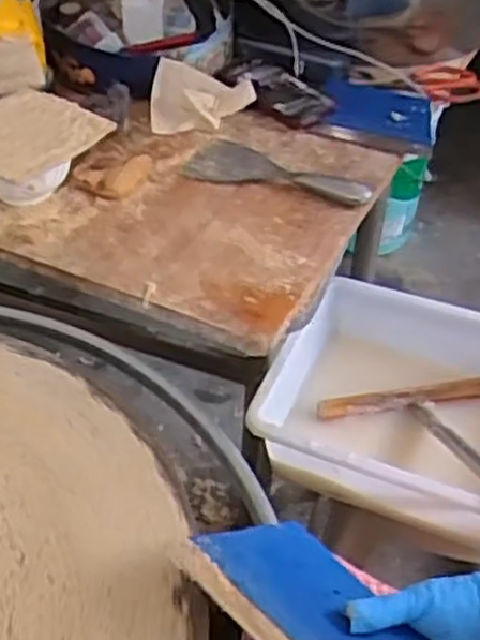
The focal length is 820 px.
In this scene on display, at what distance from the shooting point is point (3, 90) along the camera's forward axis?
39.52 inches

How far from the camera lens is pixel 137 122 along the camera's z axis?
1.085 meters

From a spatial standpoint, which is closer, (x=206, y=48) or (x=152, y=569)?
(x=152, y=569)

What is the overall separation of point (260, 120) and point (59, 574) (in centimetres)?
67.8

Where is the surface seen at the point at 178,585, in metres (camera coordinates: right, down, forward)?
(-0.042, 0.183, 0.556)

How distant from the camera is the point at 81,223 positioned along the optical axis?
0.906m

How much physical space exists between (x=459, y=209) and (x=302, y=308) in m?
1.189

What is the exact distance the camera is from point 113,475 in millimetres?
622

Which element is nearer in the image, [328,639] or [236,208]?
[328,639]

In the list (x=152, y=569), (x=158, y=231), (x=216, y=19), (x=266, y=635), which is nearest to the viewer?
(x=266, y=635)

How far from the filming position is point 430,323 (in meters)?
1.037

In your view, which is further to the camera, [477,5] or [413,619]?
[477,5]

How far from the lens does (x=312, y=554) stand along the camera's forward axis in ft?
1.952

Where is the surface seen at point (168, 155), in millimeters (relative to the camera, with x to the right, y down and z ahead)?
(-88, -200, 1014)

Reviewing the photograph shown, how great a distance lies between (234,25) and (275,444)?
0.603 meters

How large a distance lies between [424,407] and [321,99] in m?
0.423

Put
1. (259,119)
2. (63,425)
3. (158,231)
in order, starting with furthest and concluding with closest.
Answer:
(259,119) → (158,231) → (63,425)

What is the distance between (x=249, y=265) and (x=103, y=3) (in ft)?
2.119

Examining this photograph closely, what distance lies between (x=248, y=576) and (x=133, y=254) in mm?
419

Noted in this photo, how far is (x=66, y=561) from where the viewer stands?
1.871 ft

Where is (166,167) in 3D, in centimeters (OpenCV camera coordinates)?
(-8.8, -18.1, 99.1)

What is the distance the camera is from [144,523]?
594mm

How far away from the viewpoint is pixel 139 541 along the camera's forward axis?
1.911 ft
